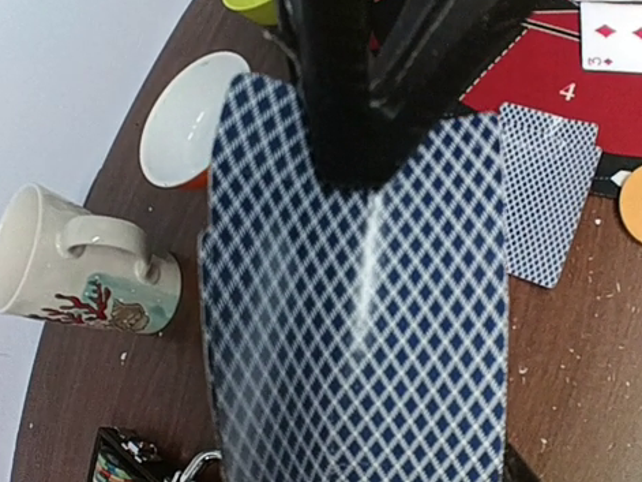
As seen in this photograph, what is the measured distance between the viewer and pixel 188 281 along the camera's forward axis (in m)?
0.363

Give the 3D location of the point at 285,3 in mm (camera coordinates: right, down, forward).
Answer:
(-7, -41, 72)

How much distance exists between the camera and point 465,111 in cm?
27.6

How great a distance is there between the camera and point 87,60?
45.5 centimetres

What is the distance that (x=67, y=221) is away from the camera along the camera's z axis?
0.269m

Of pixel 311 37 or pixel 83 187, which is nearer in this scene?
pixel 311 37

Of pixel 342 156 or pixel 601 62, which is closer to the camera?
pixel 342 156

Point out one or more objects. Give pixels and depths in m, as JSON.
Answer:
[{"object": "cream mug", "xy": [74, 262], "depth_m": 0.271}, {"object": "white bowl", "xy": [196, 118], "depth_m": 0.378}]

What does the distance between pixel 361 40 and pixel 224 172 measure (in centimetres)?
3.1

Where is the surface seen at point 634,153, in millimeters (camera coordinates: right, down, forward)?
(177, -50, 214)

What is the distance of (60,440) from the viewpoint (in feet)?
1.336

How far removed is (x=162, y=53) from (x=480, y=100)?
40.3cm

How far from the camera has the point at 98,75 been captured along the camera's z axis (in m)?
0.472

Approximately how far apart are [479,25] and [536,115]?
8.19 inches

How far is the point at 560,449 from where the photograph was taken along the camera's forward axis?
0.645 feet

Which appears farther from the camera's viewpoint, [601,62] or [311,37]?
[601,62]

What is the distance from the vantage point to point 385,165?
0.081m

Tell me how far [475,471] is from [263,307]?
0.155 feet
